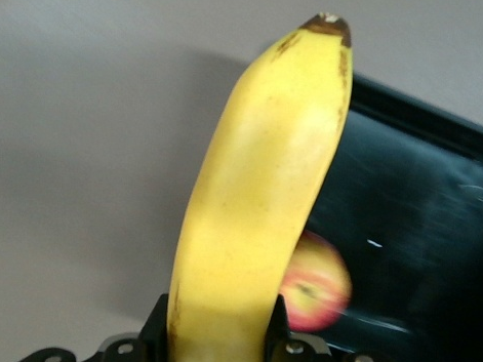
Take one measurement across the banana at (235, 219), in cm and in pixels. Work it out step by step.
Real size ≈ 3.4 cm
Opposite edges: (188, 204), (297, 239)
Size in the image = √((297 − 188)² + (239 − 204)²) = 114 px
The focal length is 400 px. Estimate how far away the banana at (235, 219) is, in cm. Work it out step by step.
Distance = focal length × real size ÷ size in the image = 400 × 3.4 ÷ 114 = 11.9 cm
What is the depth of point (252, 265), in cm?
11.4
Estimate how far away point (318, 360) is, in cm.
12.2
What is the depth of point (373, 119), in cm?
33.2
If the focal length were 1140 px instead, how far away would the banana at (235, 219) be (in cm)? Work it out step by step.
Distance = focal length × real size ÷ size in the image = 1140 × 3.4 ÷ 114 = 34.0 cm
